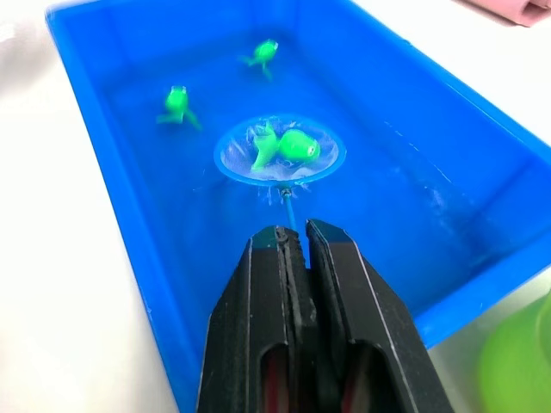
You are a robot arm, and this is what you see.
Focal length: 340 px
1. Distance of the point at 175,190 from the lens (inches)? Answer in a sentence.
The point at 175,190 sits 8.9 inches from the camera.
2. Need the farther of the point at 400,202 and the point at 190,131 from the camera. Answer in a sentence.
Of the point at 400,202 and the point at 190,131, the one farther from the camera is the point at 190,131.
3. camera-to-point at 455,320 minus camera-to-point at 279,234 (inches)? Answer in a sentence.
Taking the point at 279,234 as the reference, the point at 455,320 is farther away by 1.4 inches.
